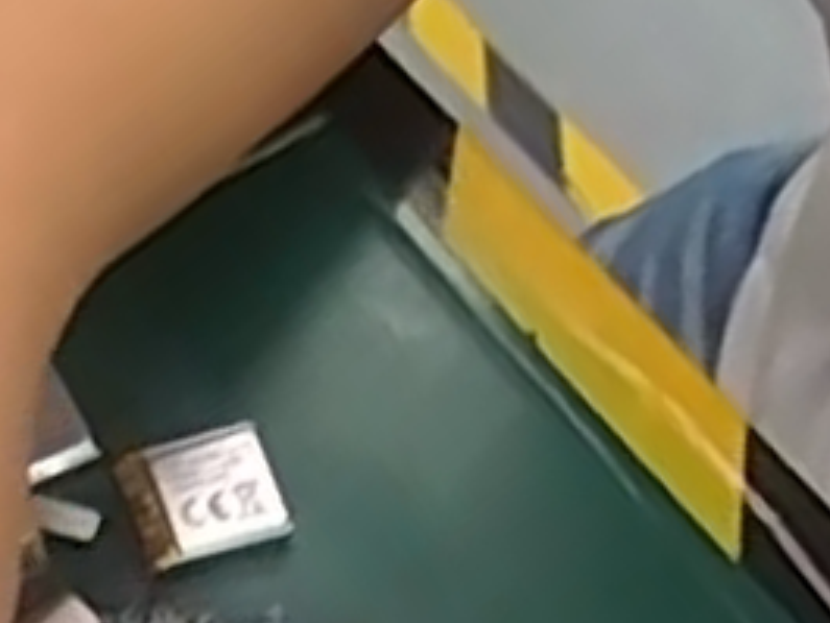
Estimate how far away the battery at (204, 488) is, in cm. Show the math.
Edge pixels: (131, 518), (275, 475)
Actual size: about 2.4 cm
Size in pixels = sqrt((275 - 131)^2 + (518 - 475)^2) = 150 px
Focal length: about 2060 px
Distance = focal length * actual size / size in pixels = 2060 * 2.4 / 150 = 33.0 cm
